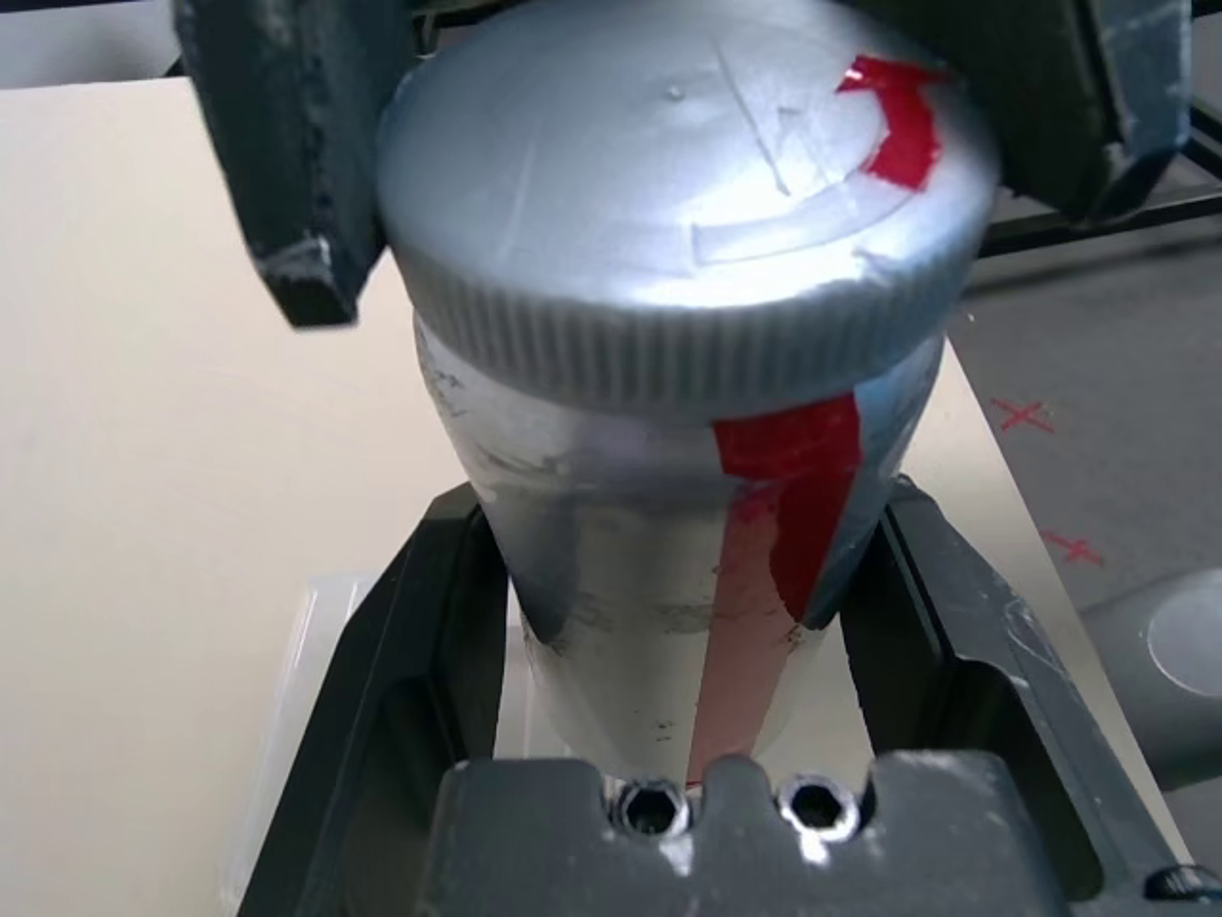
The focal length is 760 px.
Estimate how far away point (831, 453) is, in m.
0.073
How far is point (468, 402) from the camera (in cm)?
7.6
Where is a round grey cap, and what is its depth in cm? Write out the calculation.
Pixel: (715, 209)
Opposite edges: (380, 208), (990, 208)
Apparent size = 990 - 380 = 610 px
True size ~ 5.4 cm
Distance from the camera = focal length * true size / apparent size = 760 * 5.4 / 610 = 6.7 cm
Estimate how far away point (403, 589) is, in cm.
10.1
